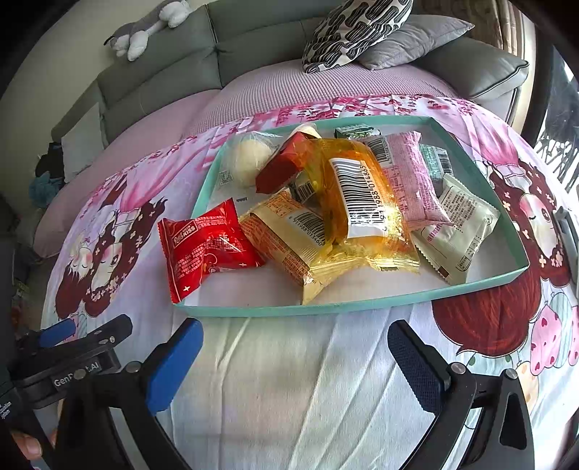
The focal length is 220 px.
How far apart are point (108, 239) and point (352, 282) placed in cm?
38.2

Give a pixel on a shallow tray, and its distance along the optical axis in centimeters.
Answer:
[347, 307], 13.9 centimeters

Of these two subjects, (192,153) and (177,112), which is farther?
(177,112)

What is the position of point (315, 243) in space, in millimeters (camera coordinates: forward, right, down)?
(148, 15, -8)

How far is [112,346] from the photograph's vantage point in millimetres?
97

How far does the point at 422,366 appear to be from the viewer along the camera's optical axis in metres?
0.07

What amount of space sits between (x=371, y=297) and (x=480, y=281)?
0.08 metres

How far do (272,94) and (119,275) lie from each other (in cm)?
46.9

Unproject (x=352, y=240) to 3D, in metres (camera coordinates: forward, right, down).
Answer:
(0.114, 0.031, -0.007)

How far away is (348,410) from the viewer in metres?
0.12

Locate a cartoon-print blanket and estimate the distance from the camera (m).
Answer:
(289,379), 0.135 m

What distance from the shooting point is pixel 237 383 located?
140mm

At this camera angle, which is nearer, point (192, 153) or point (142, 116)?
point (192, 153)

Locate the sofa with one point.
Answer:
[253, 39]

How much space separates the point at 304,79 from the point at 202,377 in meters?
0.58

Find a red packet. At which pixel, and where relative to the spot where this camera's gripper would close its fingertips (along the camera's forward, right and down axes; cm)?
(206, 249), offset (2.6, -6.5, -4.1)

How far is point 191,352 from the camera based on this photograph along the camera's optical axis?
0.299 feet

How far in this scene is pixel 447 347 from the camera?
0.12 m

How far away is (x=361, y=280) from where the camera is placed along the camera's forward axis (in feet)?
0.52

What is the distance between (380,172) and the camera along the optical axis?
0.12m

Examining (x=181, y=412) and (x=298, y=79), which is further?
(x=298, y=79)
